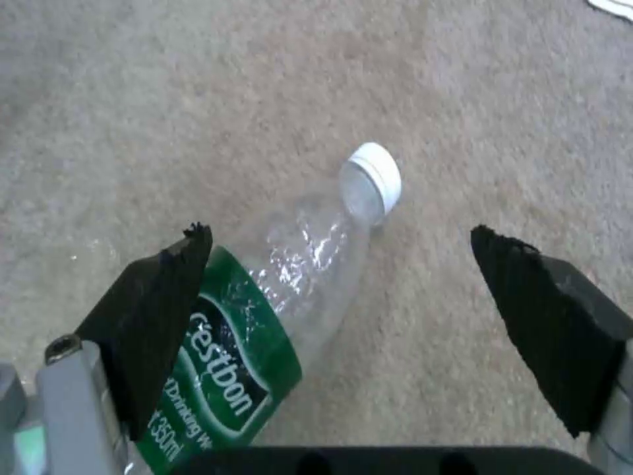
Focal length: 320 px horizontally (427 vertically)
> Out of pixel [53, 54] and pixel [80, 311], which is closer in?
pixel [80, 311]
> Out of pixel [266, 327] and pixel [510, 316], which is closer in?
pixel [510, 316]
> Out of pixel [372, 380] and pixel [570, 338], which is closer in?
pixel [570, 338]
